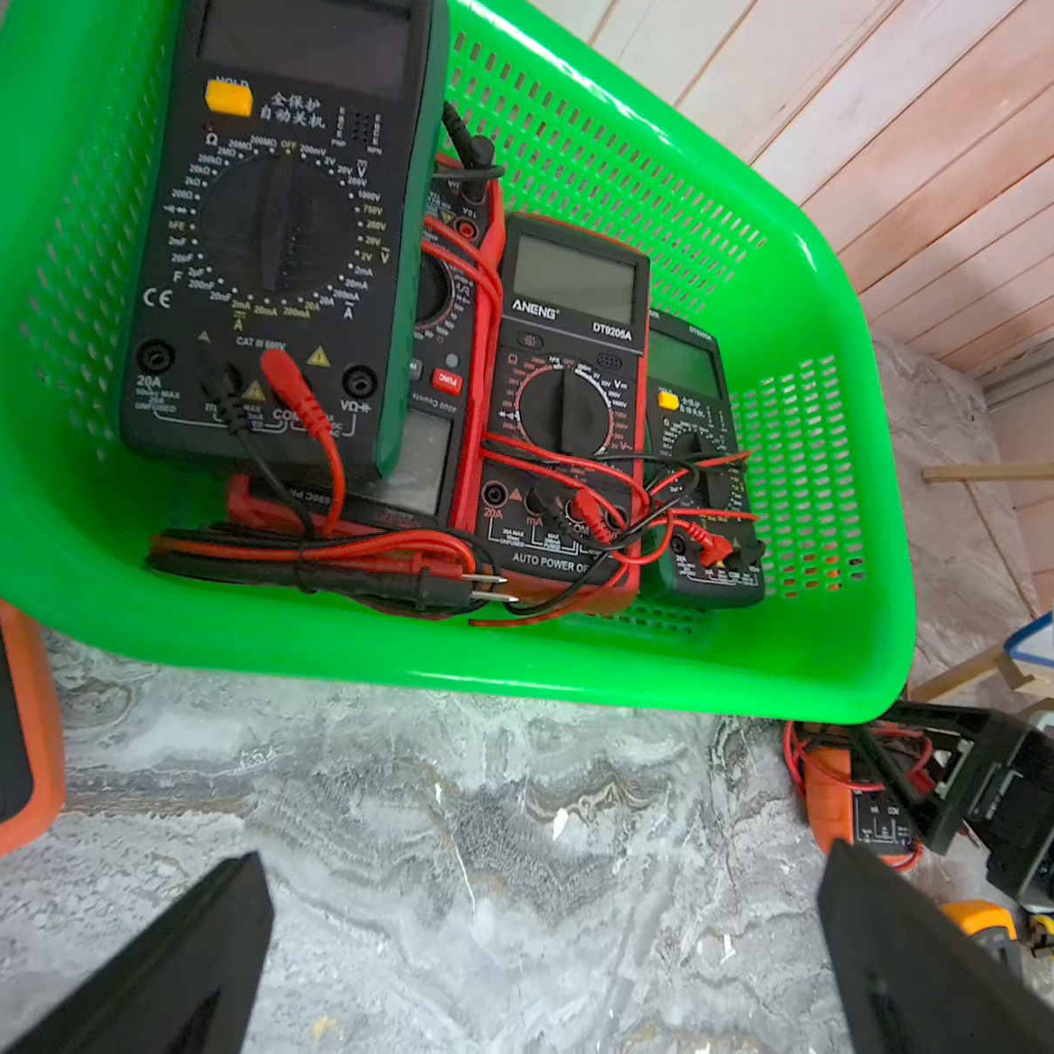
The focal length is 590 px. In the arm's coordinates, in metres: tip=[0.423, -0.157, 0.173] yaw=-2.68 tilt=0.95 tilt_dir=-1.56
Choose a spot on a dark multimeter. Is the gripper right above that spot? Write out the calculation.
Dark multimeter: pixel (305, 104)
Going straight down, the gripper lands at: (325, 817)
Gap right in the image ≈ -0.052 m
Gap up in the image ≈ 0.199 m
Image right, in the arm's axes = (cos(yaw), sin(yaw)) = (cos(-2.68), sin(-2.68)) = (-0.895, -0.445)
Image up, in the arm's axes = (-sin(yaw), cos(yaw)) = (0.445, -0.895)
Move = gap right × image right + gap up × image up = -0.052 × (-0.895, -0.445) + 0.199 × (0.445, -0.895) = (0.135, -0.155) m
Target = tip + move = (0.423, -0.157) + (0.135, -0.155) = (0.558, -0.312) m
Distance to move = √(0.135² + (-0.155)²) = 0.206 m
Lined up (within 0.02 m)? 0.206 ≥ 0.02, so no
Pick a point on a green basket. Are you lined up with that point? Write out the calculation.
Green basket: pixel (46, 507)
Going straight down, the gripper lands at: (325, 817)
Gap right in the image ≈ -0.086 m
Gap up in the image ≈ 0.065 m
Image right, in the arm's axes = (cos(yaw), sin(yaw)) = (cos(-2.68), sin(-2.68)) = (-0.895, -0.445)
Image up, in the arm's axes = (-sin(yaw), cos(yaw)) = (0.445, -0.895)
Move = gap right × image right + gap up × image up = -0.086 × (-0.895, -0.445) + 0.065 × (0.445, -0.895) = (0.106, -0.020) m
Target = tip + move = (0.423, -0.157) + (0.106, -0.020) = (0.529, -0.177) m
Distance to move = √(0.106² + (-0.020)²) = 0.108 m
Lined up (within 0.02 m)? 0.108 ≥ 0.02, so no
